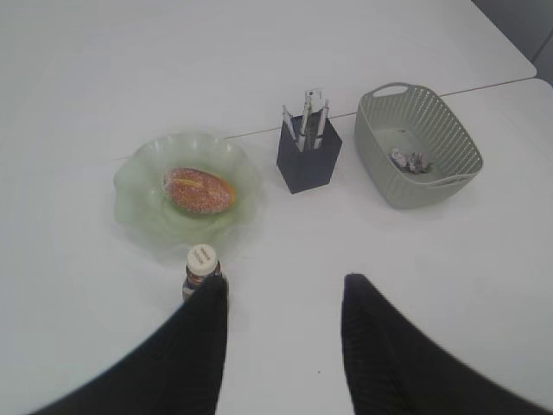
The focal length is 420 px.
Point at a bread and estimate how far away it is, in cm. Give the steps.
Location: (199, 192)
Edge pixels: (164, 182), (233, 202)
Span in the image = √((233 − 164)² + (202 − 182)²) = 72 px
Physical span ≈ 11.0 cm
Distance = focal length × physical span ÷ span in the image = 420 × 11.0 ÷ 72 = 64.2 cm
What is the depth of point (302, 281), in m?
0.625
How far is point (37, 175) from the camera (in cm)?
68.9
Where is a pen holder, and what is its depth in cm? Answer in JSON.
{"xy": [306, 169], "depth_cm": 66.7}
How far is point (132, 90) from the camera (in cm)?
81.6
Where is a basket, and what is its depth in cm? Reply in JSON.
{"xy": [403, 117], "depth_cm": 80.6}
